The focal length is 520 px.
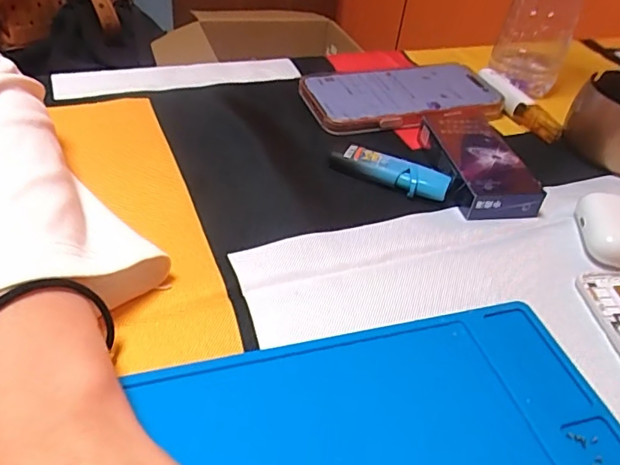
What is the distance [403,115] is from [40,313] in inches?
11.91

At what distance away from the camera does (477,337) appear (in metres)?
0.260

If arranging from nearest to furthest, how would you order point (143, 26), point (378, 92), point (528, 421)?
point (528, 421), point (378, 92), point (143, 26)

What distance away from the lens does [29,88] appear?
12.02 inches

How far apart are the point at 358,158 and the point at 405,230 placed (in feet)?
0.215

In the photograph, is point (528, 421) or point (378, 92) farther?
point (378, 92)

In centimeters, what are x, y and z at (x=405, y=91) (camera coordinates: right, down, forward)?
(8.1, -12.0, 44.2)

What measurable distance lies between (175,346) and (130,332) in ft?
0.075

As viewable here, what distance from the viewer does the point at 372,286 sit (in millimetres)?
294

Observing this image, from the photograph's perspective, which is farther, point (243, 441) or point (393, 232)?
point (393, 232)

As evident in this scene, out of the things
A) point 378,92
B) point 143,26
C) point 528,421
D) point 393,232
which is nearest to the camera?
point 528,421

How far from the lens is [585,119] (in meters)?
0.411

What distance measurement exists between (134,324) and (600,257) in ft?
0.884

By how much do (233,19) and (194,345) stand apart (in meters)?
0.926

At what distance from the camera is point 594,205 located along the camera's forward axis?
0.336 meters

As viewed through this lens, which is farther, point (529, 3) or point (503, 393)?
point (529, 3)

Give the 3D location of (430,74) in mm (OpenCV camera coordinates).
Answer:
(109, -143, 470)

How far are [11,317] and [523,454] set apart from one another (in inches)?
8.46

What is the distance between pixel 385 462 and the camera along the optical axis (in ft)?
0.771

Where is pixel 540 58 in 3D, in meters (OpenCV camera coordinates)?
(0.225, -0.170, 0.507)

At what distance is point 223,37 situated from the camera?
104.7cm

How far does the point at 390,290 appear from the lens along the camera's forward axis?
294mm

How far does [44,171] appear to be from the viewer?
0.254 m
